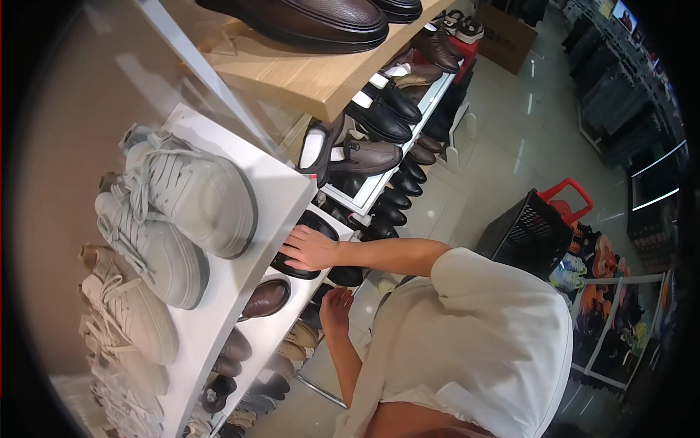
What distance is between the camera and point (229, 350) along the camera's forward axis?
541 mm

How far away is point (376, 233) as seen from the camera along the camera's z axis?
1102mm

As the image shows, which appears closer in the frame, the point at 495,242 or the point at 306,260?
the point at 306,260

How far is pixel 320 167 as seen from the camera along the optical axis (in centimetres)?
52.4

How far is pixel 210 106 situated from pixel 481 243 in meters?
1.479

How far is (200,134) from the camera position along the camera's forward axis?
11.13 inches

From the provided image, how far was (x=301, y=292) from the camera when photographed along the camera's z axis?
0.612 metres

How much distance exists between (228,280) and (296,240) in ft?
0.798

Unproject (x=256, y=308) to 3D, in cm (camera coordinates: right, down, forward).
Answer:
(-26.8, 25.7, 54.8)

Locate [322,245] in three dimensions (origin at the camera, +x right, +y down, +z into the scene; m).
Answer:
(-0.065, 0.063, 0.486)

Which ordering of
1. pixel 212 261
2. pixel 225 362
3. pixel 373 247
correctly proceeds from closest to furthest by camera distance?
pixel 212 261, pixel 373 247, pixel 225 362

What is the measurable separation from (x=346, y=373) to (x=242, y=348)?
377mm

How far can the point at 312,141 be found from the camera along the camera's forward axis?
0.527 meters

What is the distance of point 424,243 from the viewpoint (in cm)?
40.4

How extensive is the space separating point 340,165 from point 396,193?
592 mm

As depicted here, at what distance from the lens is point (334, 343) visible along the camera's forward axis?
1.479 ft

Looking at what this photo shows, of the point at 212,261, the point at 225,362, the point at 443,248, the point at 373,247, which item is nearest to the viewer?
the point at 212,261

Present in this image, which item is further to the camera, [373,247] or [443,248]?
[373,247]

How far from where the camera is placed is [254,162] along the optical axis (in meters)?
0.256

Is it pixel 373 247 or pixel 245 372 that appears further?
pixel 245 372

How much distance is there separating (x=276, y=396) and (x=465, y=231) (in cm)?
160.9

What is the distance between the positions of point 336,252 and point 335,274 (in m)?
0.487

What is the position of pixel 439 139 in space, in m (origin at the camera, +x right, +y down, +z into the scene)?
(0.507, -0.452, 1.190)
